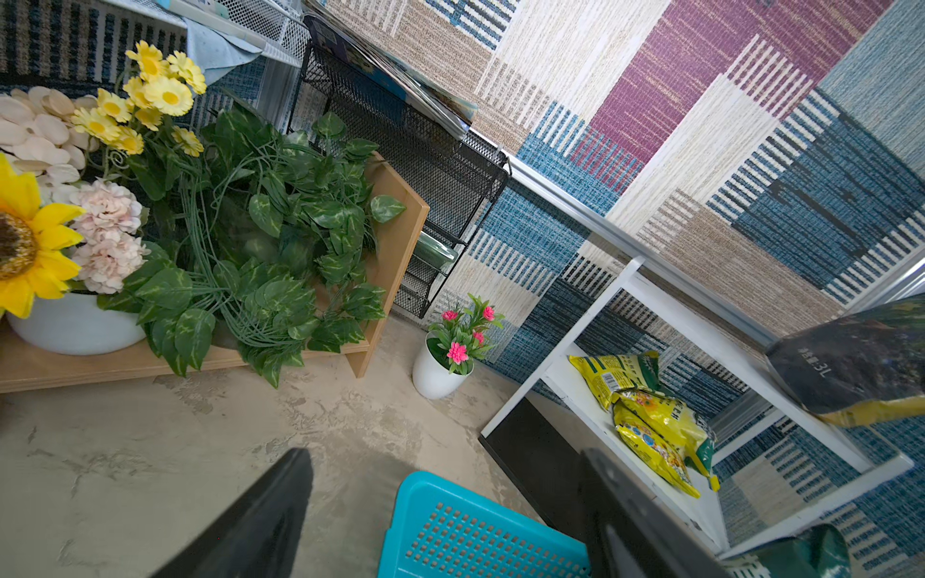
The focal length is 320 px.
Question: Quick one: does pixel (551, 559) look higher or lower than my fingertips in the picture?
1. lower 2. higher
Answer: 1. lower

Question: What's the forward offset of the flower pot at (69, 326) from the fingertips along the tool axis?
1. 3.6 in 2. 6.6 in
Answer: 2. 6.6 in

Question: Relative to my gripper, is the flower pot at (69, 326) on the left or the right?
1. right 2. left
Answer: 2. left

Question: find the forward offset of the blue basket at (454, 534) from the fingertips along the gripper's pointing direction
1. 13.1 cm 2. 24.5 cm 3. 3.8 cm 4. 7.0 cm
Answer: 1. 13.1 cm

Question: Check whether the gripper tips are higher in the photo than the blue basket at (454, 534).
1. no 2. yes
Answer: 2. yes

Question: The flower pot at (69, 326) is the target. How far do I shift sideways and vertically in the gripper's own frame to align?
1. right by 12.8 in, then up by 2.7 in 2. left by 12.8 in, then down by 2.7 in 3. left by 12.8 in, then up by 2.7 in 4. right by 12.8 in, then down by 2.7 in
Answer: 2. left by 12.8 in, then down by 2.7 in

